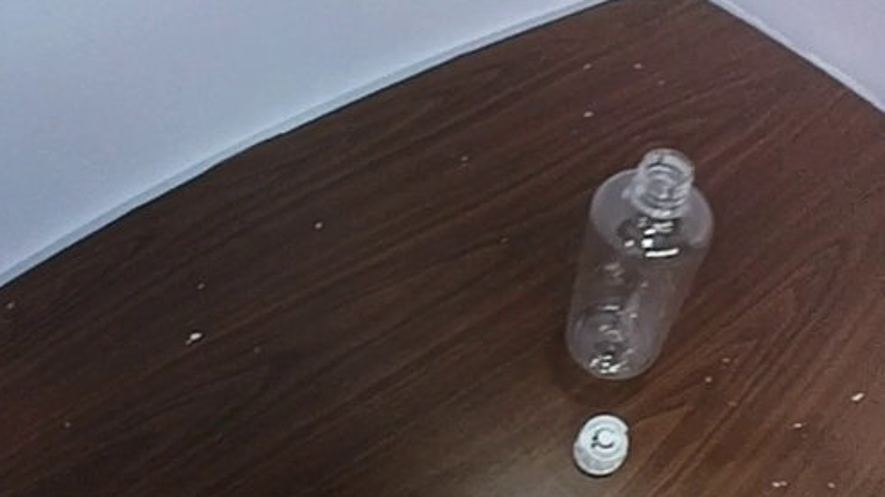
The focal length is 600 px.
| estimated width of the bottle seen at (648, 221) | 6.3 cm |
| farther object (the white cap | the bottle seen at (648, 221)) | The white cap |
